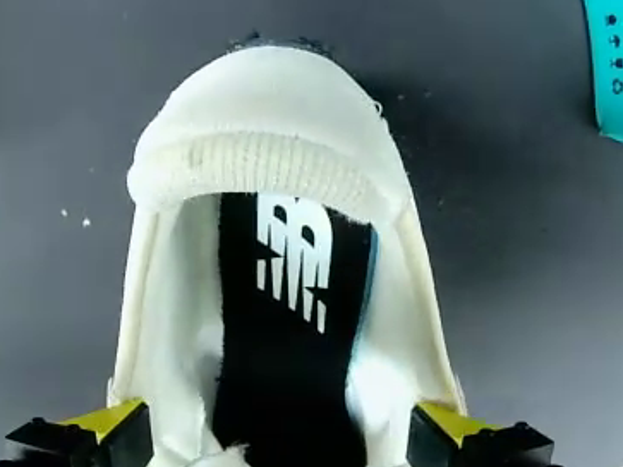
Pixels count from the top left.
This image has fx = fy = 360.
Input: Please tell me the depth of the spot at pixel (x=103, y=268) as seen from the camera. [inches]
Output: 6.6 in.
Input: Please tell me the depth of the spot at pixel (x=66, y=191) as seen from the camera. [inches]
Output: 6.1 in.
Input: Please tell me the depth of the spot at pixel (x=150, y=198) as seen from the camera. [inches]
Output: 3.2 in.
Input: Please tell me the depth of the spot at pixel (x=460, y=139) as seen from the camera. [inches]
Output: 6.6 in.
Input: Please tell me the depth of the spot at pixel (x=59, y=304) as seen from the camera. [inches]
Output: 6.6 in.
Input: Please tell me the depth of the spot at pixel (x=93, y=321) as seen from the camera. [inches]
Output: 6.8 in.
